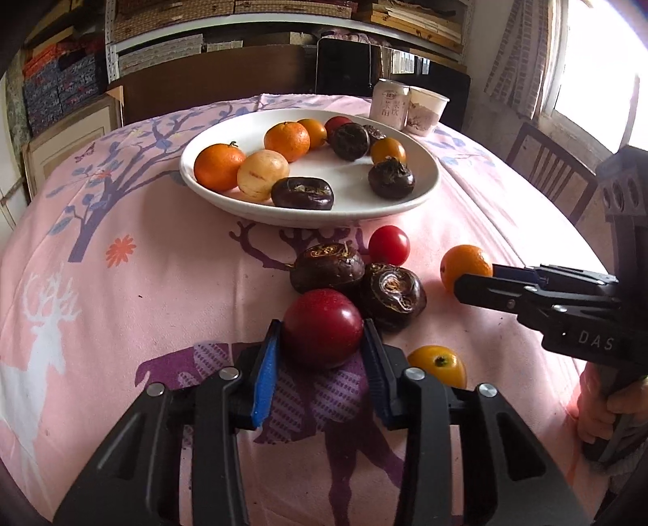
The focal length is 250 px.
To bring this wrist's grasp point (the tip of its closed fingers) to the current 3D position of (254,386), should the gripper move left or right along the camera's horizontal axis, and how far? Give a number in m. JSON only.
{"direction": "left", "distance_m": 0.022}

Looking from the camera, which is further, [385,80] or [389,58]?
[389,58]

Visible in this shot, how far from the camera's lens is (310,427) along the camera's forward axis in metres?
0.100

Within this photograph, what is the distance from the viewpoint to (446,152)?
332 mm

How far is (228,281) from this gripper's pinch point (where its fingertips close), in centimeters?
6.5

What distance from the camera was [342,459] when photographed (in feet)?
0.294

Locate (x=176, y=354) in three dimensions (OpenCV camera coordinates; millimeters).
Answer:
(-79, 48, 114)

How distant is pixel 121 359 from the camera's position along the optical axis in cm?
10.4

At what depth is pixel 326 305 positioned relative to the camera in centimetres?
10.7

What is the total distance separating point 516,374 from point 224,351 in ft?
0.607

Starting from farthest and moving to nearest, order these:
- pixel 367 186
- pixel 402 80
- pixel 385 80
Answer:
pixel 402 80 > pixel 385 80 > pixel 367 186

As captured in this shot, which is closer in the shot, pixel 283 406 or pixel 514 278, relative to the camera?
pixel 283 406

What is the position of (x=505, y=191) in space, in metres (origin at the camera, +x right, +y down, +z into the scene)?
(0.264, -0.108, 0.273)

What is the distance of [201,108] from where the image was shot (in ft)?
1.299

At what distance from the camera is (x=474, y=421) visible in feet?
0.190

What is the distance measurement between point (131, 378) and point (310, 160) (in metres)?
0.250

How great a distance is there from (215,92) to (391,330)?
113.1 centimetres

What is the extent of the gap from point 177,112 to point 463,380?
59.1cm

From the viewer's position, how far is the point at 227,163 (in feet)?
0.559

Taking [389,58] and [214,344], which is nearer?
[214,344]

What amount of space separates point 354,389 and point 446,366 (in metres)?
0.047

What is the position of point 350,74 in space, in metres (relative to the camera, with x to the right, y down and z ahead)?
(0.130, -0.853, 0.861)

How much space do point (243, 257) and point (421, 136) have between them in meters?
0.386

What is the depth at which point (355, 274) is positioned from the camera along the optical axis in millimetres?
130

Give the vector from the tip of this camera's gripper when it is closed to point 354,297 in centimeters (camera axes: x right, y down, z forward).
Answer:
(1.9, -1.7, 0.5)

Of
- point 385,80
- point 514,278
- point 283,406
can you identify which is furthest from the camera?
point 385,80

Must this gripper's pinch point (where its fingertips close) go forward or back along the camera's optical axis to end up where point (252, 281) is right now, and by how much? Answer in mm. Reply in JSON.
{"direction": "forward", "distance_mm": 20}
